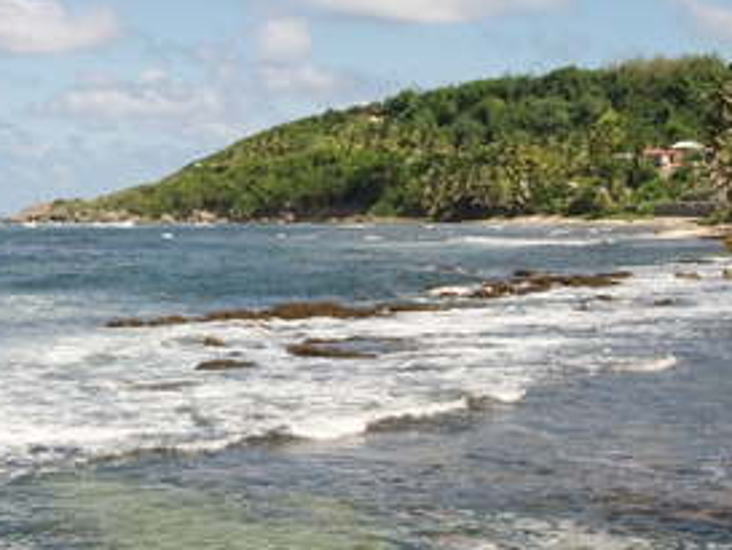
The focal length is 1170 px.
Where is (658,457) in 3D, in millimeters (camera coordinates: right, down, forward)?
(3218, 2011, 13534)

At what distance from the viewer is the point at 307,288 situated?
44.9 m

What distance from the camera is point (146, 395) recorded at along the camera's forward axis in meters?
18.2

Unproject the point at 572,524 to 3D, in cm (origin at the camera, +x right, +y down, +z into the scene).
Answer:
(177, 215, 1053)

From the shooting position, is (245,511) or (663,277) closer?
(245,511)

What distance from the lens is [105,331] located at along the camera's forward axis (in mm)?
28655

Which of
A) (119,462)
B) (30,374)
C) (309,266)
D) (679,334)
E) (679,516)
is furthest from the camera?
(309,266)

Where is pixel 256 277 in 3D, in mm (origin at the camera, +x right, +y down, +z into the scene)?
(-4925, 114, 52087)

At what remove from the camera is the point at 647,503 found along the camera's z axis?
1132 centimetres

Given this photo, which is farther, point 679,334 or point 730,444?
point 679,334

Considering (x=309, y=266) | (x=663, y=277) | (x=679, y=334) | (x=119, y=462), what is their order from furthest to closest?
(x=309, y=266) > (x=663, y=277) > (x=679, y=334) > (x=119, y=462)

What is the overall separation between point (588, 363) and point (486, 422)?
6631 millimetres

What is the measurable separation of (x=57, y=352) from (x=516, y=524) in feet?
50.6

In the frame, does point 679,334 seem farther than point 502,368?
Yes

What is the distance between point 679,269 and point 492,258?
15.4m

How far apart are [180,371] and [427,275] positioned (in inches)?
1271

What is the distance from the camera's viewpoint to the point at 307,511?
11.0 m

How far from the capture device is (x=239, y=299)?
40269mm

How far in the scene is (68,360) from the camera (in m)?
22.5

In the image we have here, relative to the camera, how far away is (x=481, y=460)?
13.3m

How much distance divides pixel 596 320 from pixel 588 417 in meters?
14.7

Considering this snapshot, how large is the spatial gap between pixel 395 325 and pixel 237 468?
16583mm

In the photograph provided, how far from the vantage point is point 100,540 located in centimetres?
992
